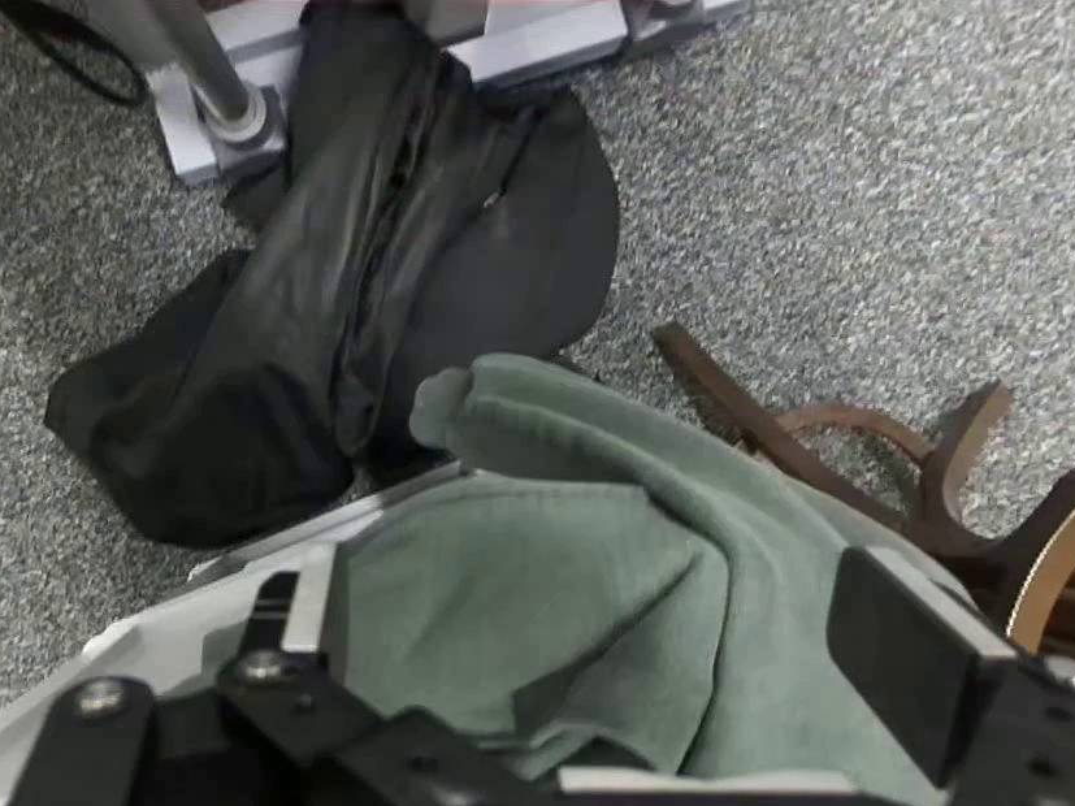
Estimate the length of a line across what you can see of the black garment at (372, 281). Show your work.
Real size ≈ 55.2 cm
Opposite edges: (192, 548), (498, 95)
Size in pixels = √((498 - 192)² + (548 - 95)²) = 547 px
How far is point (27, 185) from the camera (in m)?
0.99
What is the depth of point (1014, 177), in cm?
97.4
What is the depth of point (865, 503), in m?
0.78
